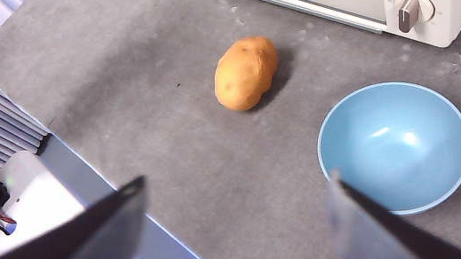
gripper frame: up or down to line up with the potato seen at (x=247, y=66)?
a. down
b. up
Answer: a.
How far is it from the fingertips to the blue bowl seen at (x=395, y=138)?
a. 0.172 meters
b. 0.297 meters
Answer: b.
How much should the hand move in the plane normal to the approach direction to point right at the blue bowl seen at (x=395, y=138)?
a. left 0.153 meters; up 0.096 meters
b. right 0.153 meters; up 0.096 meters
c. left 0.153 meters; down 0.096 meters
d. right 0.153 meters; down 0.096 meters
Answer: d.
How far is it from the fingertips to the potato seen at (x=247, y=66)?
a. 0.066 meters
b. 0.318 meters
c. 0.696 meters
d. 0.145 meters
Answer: b.
